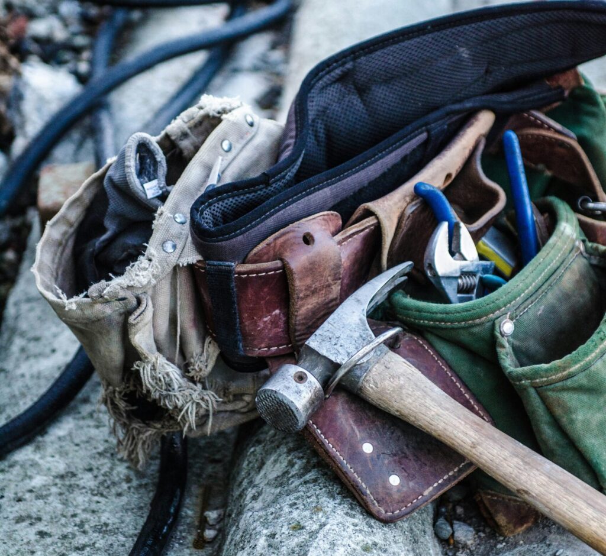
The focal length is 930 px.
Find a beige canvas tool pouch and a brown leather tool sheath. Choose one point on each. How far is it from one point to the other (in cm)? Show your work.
Beige canvas tool pouch: pixel (160, 289), depth: about 65.2 cm
Brown leather tool sheath: pixel (389, 441), depth: about 63.9 cm
Gap across the image: about 19.1 cm
Depth gap = 65.2 - 63.9 = 1.3 cm
Distance = sqrt(gap across the image^2 + depth gap^2) = sqrt(19.1^2 + 1.3^2) = 19.1 cm
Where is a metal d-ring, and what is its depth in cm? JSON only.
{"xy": [358, 358], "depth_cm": 62.0}
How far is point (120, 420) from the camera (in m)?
0.702
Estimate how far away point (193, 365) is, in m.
0.677
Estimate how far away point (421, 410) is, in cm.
61.8
